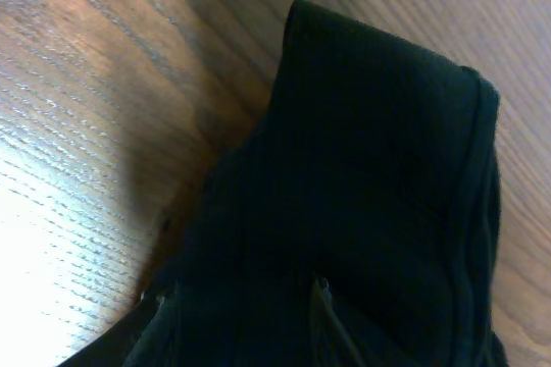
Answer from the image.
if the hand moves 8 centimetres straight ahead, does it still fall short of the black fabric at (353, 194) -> no
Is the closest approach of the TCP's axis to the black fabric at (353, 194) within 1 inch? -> no
